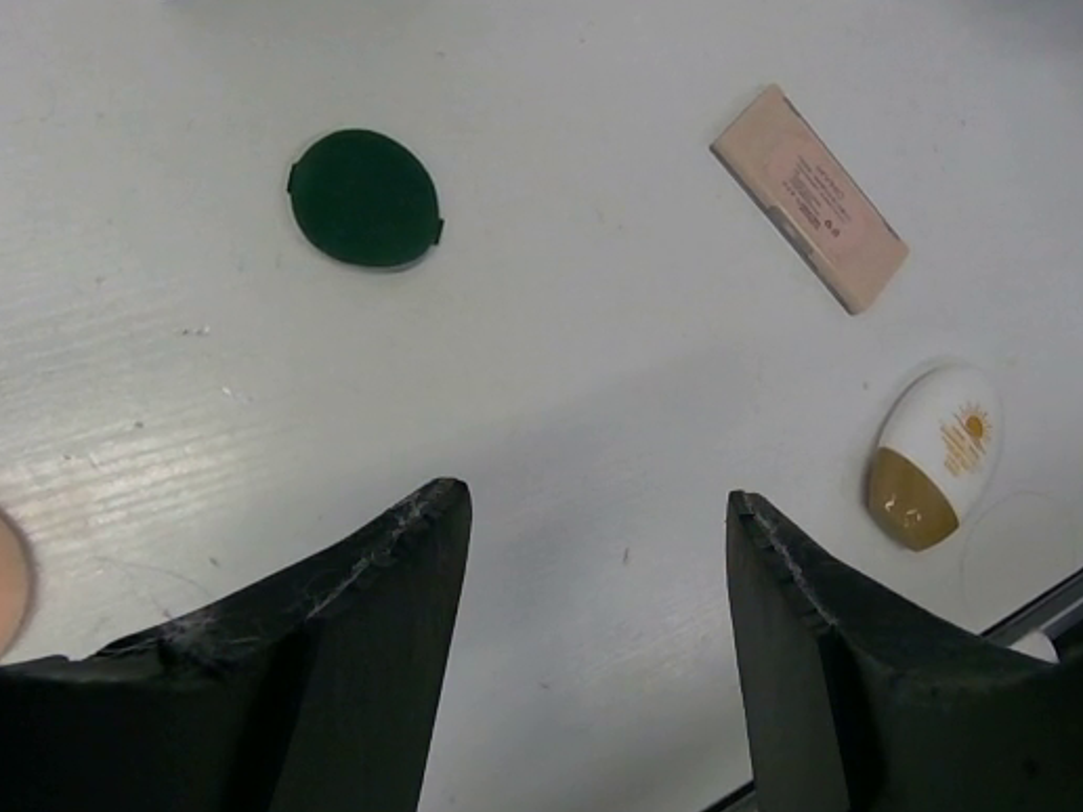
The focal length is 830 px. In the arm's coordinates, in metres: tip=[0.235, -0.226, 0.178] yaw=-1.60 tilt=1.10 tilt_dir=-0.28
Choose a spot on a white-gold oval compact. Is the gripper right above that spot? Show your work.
White-gold oval compact: pixel (937, 458)
Spot straight below the gripper: (408, 524)
Gap right in the picture ≈ 0.229 m
Gap up in the picture ≈ 0.033 m
Picture right, in the arm's axes = (cos(yaw), sin(yaw)) = (cos(-1.60), sin(-1.60)) = (-0.029, -1.000)
Picture up, in the arm's axes = (-sin(yaw), cos(yaw)) = (1.000, -0.029)
Move = gap right * picture right + gap up * picture up = 0.229 * (-0.029, -1.000) + 0.033 * (1.000, -0.029) = (0.026, -0.230) m
Goal = tip + move = (0.235, -0.226) + (0.026, -0.230) = (0.261, -0.456) m
Distance to move = sqrt(0.026^2 + (-0.230)^2) = 0.231 m
Lined up (within 0.02 m)? 0.231 >= 0.02, so no
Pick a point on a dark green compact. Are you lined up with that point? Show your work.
Dark green compact: pixel (366, 200)
Spot straight below the gripper: (408, 524)
Gap right in the picture ≈ -0.022 m
Gap up in the picture ≈ 0.116 m
Picture right, in the arm's axes = (cos(yaw), sin(yaw)) = (cos(-1.60), sin(-1.60)) = (-0.029, -1.000)
Picture up, in the arm's axes = (-sin(yaw), cos(yaw)) = (1.000, -0.029)
Move = gap right * picture right + gap up * picture up = -0.022 * (-0.029, -1.000) + 0.116 * (1.000, -0.029) = (0.117, 0.019) m
Goal = tip + move = (0.235, -0.226) + (0.117, 0.019) = (0.352, -0.207) m
Distance to move = sqrt(0.117^2 + 0.019^2) = 0.119 m
Lined up (within 0.02 m)? 0.119 >= 0.02, so no
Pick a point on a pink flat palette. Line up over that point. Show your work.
Pink flat palette: pixel (809, 229)
Spot straight below the gripper: (408, 524)
Gap right in the picture ≈ 0.170 m
Gap up in the picture ≈ 0.135 m
Picture right, in the arm's axes = (cos(yaw), sin(yaw)) = (cos(-1.60), sin(-1.60)) = (-0.029, -1.000)
Picture up, in the arm's axes = (-sin(yaw), cos(yaw)) = (1.000, -0.029)
Move = gap right * picture right + gap up * picture up = 0.170 * (-0.029, -1.000) + 0.135 * (1.000, -0.029) = (0.130, -0.174) m
Goal = tip + move = (0.235, -0.226) + (0.130, -0.174) = (0.365, -0.400) m
Distance to move = sqrt(0.130^2 + (-0.174)^2) = 0.217 m
Lined up to begin with (within 0.02 m)? 0.217 >= 0.02, so no
